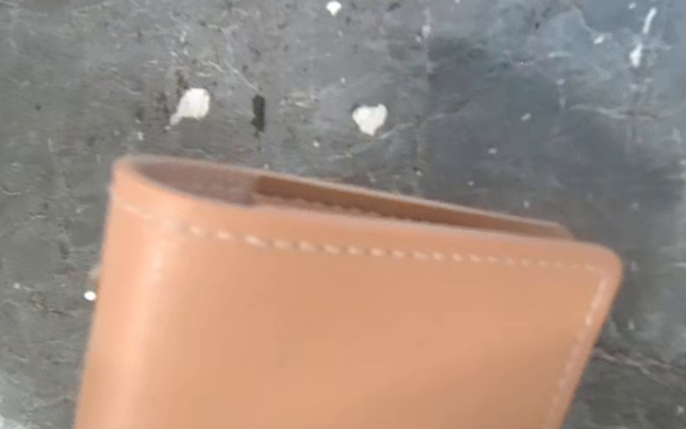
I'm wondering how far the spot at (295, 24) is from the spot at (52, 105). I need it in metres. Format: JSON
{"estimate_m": 0.082}

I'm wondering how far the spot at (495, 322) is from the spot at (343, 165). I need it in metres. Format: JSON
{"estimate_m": 0.072}

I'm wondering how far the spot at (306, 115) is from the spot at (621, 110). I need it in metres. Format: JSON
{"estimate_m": 0.073}

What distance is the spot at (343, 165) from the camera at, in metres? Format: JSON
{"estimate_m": 0.142}

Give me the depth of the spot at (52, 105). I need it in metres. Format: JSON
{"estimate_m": 0.188}

